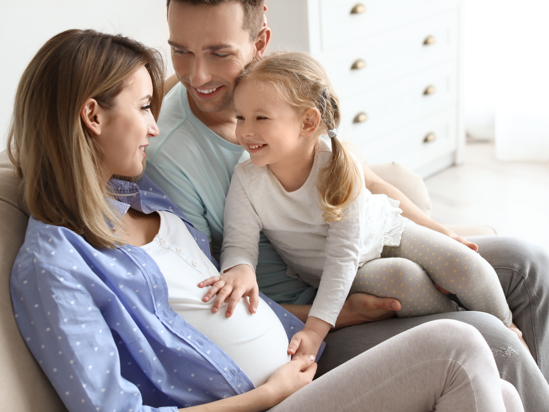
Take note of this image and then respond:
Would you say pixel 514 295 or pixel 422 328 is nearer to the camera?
pixel 422 328

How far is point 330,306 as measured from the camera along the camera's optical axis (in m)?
1.19

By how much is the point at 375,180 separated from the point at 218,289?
673mm

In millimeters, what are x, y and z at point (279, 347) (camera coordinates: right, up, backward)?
(12, -306, -1096)

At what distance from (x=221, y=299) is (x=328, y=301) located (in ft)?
0.94

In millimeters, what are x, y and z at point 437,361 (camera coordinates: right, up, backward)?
(296, -282, -919)

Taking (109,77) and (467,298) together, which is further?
(467,298)

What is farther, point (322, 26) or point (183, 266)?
point (322, 26)

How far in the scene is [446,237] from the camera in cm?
132

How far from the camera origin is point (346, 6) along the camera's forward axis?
7.90 feet

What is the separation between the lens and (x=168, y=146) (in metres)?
1.25

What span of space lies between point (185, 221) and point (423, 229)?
642 millimetres

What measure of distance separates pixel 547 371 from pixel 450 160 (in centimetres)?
223

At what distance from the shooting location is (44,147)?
89cm

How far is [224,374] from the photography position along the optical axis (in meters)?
0.98

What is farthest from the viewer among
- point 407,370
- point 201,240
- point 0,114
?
point 0,114

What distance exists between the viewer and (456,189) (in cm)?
300

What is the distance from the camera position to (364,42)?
2543mm

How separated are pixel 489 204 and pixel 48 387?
8.24ft

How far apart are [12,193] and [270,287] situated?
2.25ft

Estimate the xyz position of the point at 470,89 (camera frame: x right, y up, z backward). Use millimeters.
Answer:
(1367, 812, -3525)

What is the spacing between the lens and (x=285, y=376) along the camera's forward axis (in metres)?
1.03

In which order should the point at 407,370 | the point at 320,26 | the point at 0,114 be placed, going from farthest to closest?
the point at 320,26
the point at 0,114
the point at 407,370
